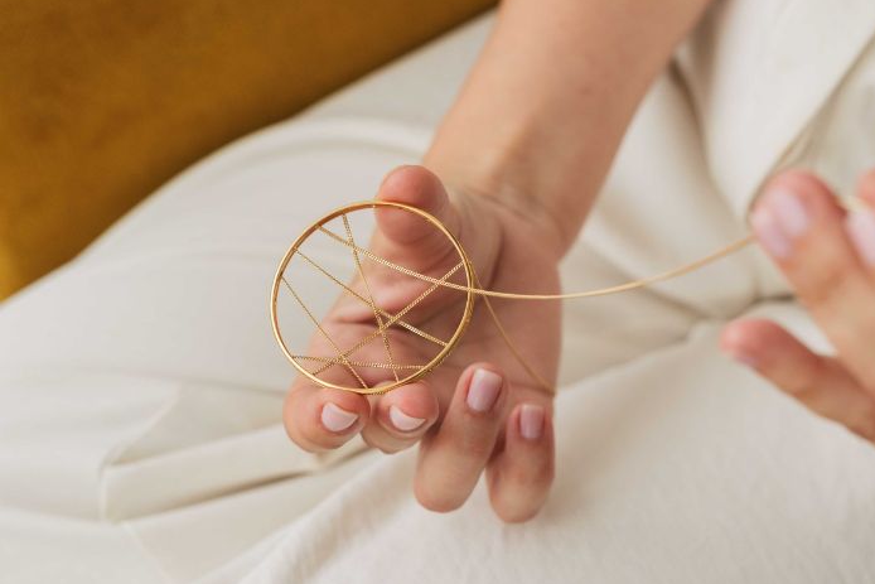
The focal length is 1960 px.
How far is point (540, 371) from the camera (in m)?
0.588
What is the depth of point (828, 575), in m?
0.539
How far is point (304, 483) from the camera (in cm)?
60.8
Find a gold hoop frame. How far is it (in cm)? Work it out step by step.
Location: (346, 286)
Edges: (270, 294), (474, 292)
Size in pixels = √((474 - 270)² + (294 - 292)²) = 204 px
Physical size ≈ 5.7 cm
Depth = focal length × physical size / size in pixels = 1960 × 5.7 / 204 = 54.8 cm
